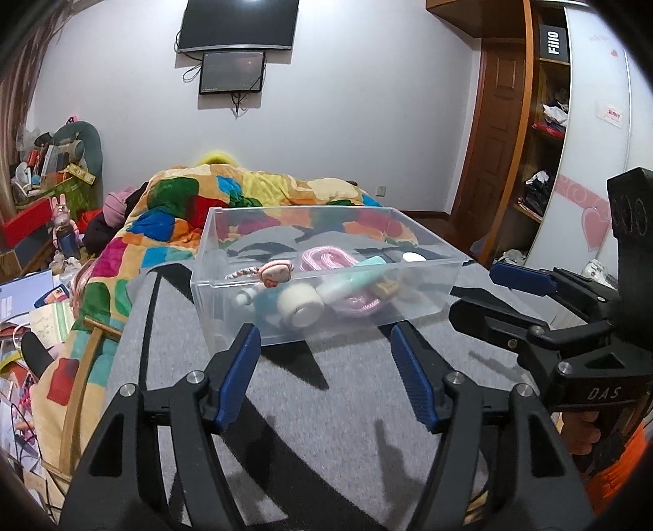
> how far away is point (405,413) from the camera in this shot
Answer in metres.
0.157m from the camera.
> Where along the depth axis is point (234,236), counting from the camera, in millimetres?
About 300mm.
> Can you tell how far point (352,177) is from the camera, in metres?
Around 1.927m.
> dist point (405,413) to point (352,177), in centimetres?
roughly 195.0cm
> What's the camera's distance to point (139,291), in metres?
The camera is 0.241m from point (139,291).
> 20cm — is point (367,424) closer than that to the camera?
Yes.
